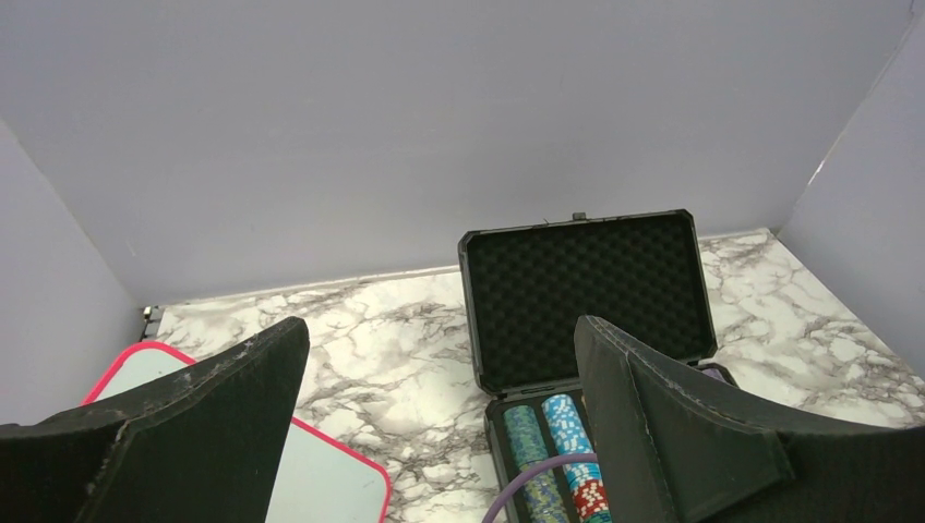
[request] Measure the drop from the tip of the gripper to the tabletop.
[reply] About 460 mm.
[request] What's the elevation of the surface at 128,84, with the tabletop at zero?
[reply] About 345 mm.
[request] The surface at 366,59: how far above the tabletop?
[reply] About 360 mm.
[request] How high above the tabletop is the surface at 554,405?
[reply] About 66 mm.
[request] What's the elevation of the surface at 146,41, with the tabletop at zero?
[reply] About 391 mm.
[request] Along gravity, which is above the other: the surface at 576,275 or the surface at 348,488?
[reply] The surface at 576,275.
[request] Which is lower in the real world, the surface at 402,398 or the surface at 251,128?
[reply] The surface at 402,398.
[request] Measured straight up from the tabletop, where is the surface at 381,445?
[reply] About 0 mm.
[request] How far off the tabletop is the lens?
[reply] About 578 mm.
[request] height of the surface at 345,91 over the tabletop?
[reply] About 322 mm.
